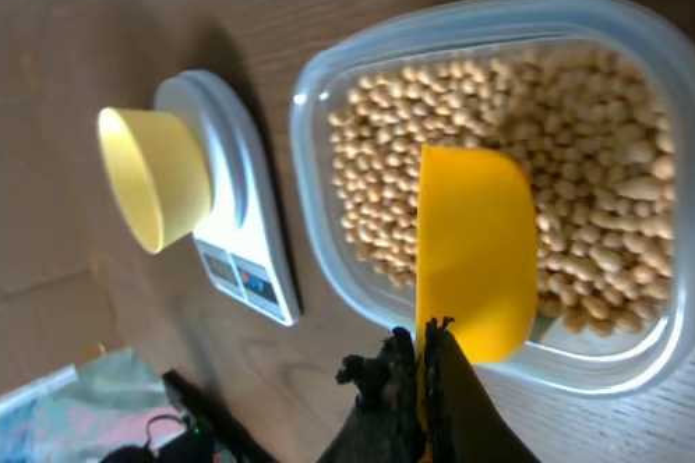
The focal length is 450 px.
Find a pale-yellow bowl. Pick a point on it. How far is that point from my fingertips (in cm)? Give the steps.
Where the fingertips would meet: at (404, 375), depth ≈ 9.5 cm
Pale-yellow bowl: at (154, 158), depth ≈ 32.1 cm
Forward = object depth - fingertip depth = 32.1 - 9.5 = 22.6 cm
Right of the fingertips ≈ -17.9 cm
Down from the fingertips ≈ -7.1 cm
Straight-line distance = √(forward² + right² + down²) = √(22.6² + (-17.9)² + (-7.1)²) = 29.7 cm
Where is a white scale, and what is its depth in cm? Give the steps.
Position in the image: (237, 234)
Opposite edges: (191, 70), (265, 315)
Apparent span = √((265 - 191)² + (315 - 70)²) = 256 px
Real span ≈ 22.1 cm
Distance from the camera = focal length · real span / apparent span = 450 · 22.1 / 256 = 38.8 cm
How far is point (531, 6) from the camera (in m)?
0.119
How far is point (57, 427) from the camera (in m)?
1.003
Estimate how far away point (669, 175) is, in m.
0.126
